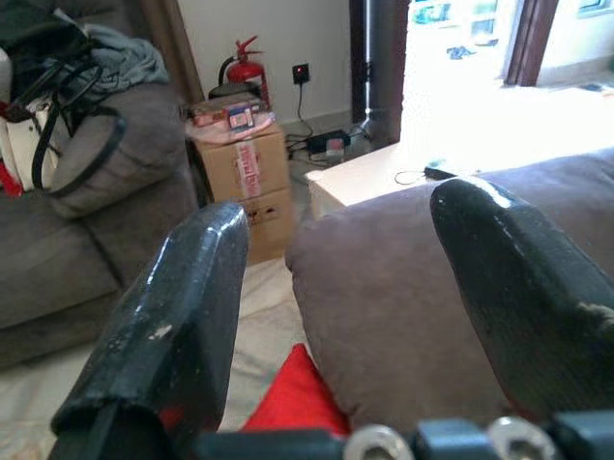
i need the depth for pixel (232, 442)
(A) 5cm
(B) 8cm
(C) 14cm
A
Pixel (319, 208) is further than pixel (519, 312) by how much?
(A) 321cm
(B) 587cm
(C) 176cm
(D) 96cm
D
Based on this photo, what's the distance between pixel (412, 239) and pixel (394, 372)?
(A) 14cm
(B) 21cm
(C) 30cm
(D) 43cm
A
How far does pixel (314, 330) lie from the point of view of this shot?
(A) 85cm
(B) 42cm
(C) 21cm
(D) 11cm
B
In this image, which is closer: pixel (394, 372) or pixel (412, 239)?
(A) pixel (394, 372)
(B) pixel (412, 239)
A
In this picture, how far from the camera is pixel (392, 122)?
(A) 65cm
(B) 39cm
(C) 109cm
C
